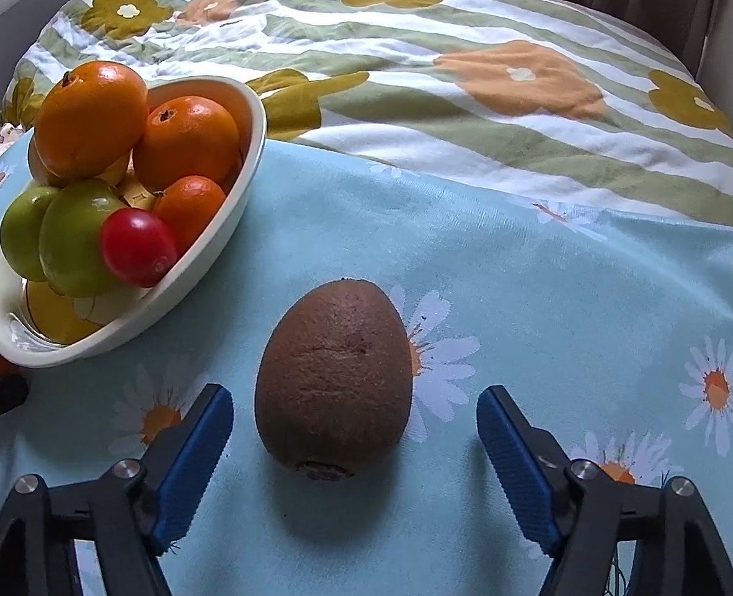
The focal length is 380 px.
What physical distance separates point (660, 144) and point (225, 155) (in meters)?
0.573

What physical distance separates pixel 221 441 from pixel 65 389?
0.379 feet

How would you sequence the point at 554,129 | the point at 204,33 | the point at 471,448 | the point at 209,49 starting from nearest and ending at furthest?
the point at 471,448 < the point at 554,129 < the point at 209,49 < the point at 204,33

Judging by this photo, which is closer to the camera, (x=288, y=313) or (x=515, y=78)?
(x=288, y=313)

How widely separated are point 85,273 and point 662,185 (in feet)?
1.872

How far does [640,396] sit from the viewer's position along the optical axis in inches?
4.70

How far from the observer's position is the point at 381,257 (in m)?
0.161

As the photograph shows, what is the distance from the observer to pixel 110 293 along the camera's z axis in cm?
15.9

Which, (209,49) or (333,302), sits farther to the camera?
(209,49)

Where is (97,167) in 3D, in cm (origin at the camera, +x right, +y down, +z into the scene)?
(-11.7, -5.7, 12.9)

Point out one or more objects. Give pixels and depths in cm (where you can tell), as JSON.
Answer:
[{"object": "bowl", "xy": [240, 165]}, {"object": "kiwi", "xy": [334, 381], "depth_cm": 10.2}]

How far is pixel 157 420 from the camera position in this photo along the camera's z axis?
13.5cm

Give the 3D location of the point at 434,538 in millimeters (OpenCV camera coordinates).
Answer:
(23, 80, 108)

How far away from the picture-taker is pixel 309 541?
0.111 metres

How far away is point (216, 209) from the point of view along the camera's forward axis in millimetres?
144

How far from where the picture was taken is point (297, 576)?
0.343 feet

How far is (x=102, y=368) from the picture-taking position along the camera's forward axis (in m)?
0.148

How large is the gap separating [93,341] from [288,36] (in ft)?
2.599
